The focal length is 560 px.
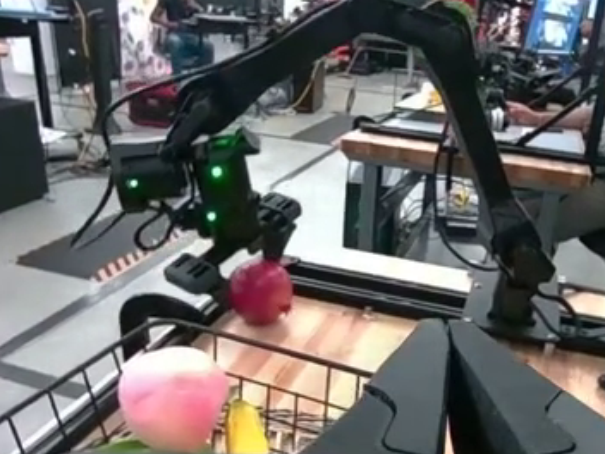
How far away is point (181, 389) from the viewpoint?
1.345 feet

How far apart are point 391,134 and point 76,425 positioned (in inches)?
58.60

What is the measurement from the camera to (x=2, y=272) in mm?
2733

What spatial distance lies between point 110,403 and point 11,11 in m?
4.05

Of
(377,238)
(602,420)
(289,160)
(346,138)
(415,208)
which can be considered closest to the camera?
(602,420)

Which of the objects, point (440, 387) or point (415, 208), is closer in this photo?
point (440, 387)

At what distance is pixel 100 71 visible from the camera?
431.5 cm

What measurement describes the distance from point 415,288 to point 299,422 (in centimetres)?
30.5

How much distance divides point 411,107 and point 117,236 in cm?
176.3

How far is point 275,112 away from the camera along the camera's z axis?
18.664 ft

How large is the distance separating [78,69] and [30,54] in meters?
0.31

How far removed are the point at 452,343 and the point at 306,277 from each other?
2.477 feet

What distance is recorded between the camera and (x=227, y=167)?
63.3 centimetres

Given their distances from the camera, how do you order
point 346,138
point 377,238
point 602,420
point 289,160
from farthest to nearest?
point 289,160 → point 377,238 → point 346,138 → point 602,420

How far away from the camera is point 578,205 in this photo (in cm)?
152.7

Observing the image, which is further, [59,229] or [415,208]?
[59,229]

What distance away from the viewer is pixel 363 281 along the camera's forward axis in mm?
807

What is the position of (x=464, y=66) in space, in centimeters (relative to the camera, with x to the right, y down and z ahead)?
(16.9, -16.7, 56.4)

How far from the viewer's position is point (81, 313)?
2392 millimetres

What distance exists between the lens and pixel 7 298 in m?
2.52

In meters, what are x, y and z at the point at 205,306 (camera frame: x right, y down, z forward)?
(-0.117, 0.101, 0.727)

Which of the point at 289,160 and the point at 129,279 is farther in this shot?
the point at 289,160

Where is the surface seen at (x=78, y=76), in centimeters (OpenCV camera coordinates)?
(-159.6, -108.9, 444.3)
